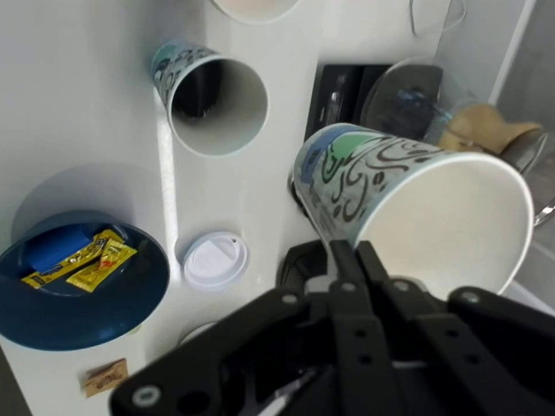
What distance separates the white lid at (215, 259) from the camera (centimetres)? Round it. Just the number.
59
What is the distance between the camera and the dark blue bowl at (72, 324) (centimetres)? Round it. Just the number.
48
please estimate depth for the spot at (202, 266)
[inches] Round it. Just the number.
23
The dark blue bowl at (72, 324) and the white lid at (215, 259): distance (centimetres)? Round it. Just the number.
19
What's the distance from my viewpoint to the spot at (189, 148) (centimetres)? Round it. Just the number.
34
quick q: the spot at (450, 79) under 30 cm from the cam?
Nope.
